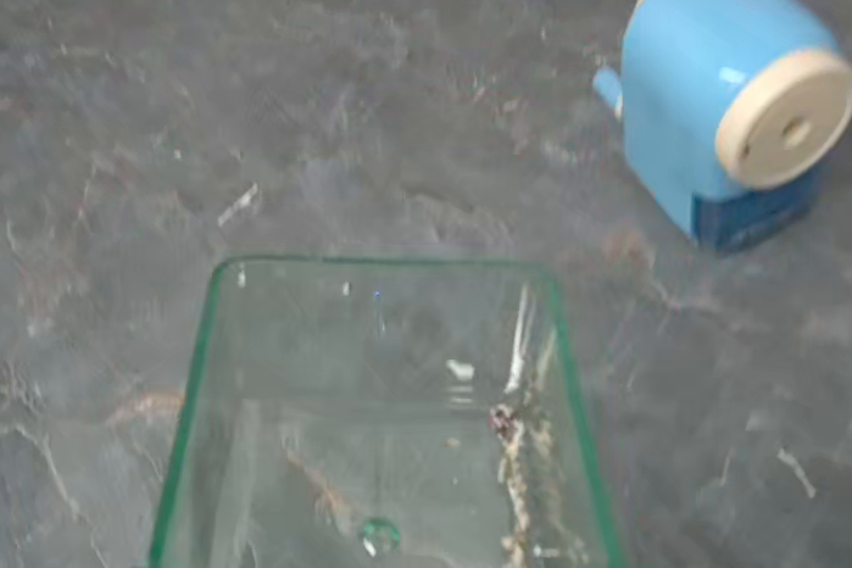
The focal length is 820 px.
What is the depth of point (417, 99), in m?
0.418
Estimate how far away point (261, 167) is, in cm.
41.7
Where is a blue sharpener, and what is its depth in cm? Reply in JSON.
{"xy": [731, 94], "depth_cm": 26.6}
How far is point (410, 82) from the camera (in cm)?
42.8
